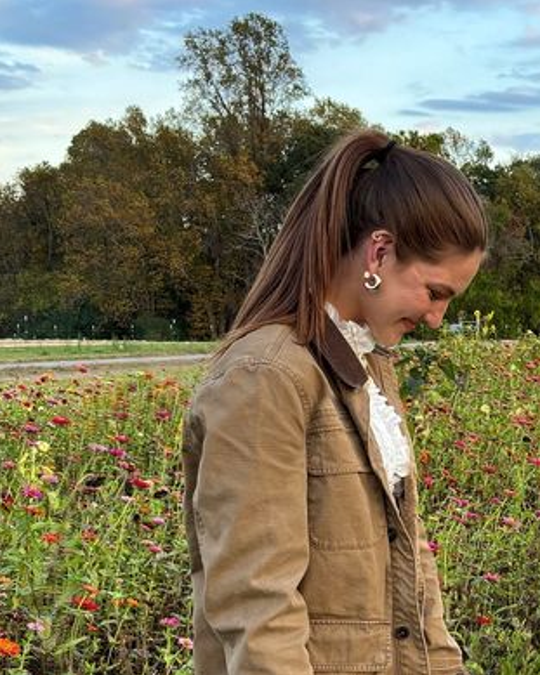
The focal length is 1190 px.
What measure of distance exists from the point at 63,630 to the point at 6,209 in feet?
180

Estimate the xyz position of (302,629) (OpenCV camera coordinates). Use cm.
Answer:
(5, 44, 179)

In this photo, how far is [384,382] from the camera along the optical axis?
216 centimetres

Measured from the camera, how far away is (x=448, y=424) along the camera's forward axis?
21.8ft

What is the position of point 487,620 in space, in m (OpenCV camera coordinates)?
(0.80, 1.04, 4.30)

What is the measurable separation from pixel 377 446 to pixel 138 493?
2.61 metres

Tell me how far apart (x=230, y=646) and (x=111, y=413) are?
5.26 metres

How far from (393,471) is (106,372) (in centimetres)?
1064

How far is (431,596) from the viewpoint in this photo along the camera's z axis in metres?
2.19

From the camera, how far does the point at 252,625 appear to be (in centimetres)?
174

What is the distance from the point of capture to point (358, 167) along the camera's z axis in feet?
6.51

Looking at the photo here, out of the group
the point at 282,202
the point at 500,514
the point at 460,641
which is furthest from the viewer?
the point at 282,202

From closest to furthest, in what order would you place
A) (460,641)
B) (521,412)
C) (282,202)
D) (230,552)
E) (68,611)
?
(230,552) < (68,611) < (460,641) < (521,412) < (282,202)

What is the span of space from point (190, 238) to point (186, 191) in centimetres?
202

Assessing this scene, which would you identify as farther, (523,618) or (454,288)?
(523,618)

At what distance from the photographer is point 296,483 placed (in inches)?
71.5

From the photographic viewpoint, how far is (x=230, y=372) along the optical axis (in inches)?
72.7

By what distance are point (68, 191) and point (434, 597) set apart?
152ft

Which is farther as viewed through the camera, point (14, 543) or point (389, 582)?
point (14, 543)

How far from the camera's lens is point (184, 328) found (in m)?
40.8

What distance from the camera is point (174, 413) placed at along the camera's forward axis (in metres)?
7.14

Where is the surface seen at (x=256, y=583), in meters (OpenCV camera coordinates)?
(-0.02, 0.36, 1.75)

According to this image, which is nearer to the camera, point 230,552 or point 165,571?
point 230,552
